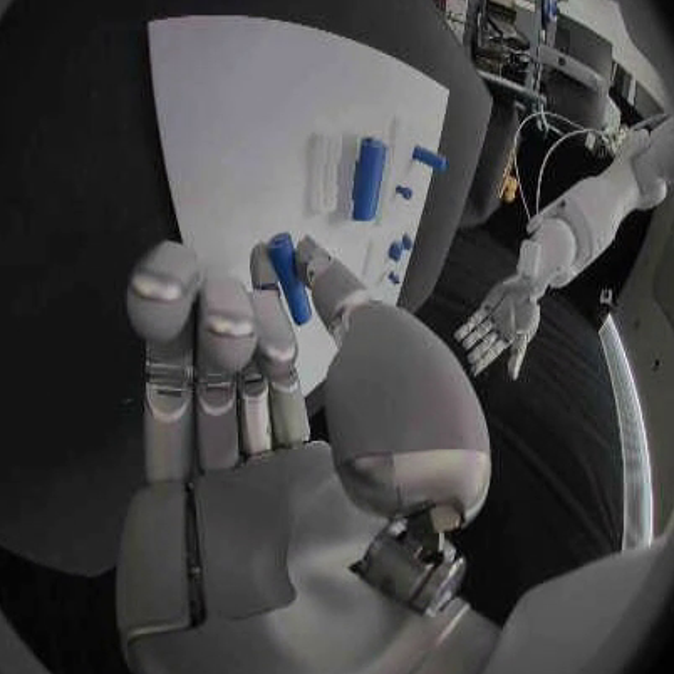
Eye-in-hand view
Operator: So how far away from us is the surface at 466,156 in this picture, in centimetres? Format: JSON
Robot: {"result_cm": 43.6}
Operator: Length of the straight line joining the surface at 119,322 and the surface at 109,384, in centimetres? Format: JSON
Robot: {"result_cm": 5.1}
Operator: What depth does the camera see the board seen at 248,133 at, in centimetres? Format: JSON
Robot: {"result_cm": 11.9}
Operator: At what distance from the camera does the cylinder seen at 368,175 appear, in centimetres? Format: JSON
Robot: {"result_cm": 18.5}
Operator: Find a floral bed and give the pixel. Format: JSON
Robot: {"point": null}
